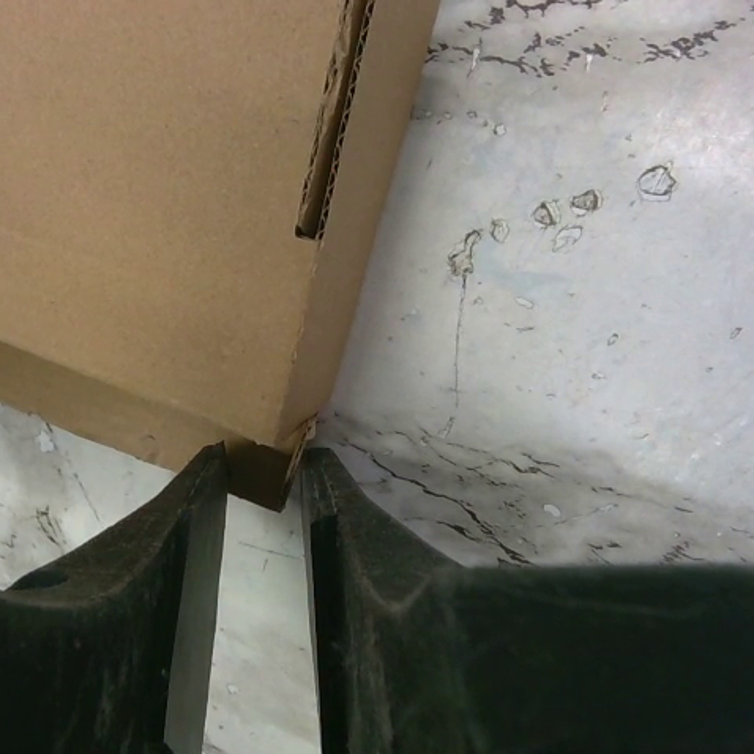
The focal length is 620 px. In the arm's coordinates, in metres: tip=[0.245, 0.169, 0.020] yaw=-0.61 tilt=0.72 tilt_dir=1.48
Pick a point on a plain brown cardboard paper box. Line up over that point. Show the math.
Plain brown cardboard paper box: pixel (84, 193)
Where the gripper would land: (263, 457)
Offset right in the picture ≈ -0.026 m
Offset up in the picture ≈ 0.060 m
Picture right, in the arm's axes = (cos(yaw), sin(yaw)) = (cos(-0.61), sin(-0.61)) = (0.820, -0.573)
Picture up, in the arm's axes = (-sin(yaw), cos(yaw)) = (0.573, 0.820)
Move = offset right * picture right + offset up * picture up = -0.026 * (0.820, -0.573) + 0.060 * (0.573, 0.820) = (0.013, 0.064) m
Target = tip + move = (0.245, 0.169) + (0.013, 0.064) = (0.258, 0.233) m
Distance to move = sqrt(0.013^2 + 0.064^2) = 0.065 m
Lined up already (within 0.02 m)? 0.065 >= 0.02, so no
